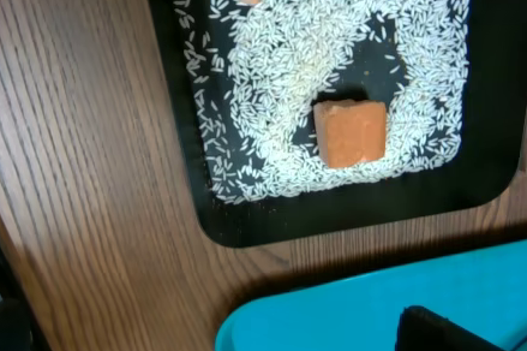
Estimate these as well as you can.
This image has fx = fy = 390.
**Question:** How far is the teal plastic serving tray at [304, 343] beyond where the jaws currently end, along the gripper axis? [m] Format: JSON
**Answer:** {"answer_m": 0.162}

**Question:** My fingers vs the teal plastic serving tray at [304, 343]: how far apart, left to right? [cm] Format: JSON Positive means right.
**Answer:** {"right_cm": 7.6}

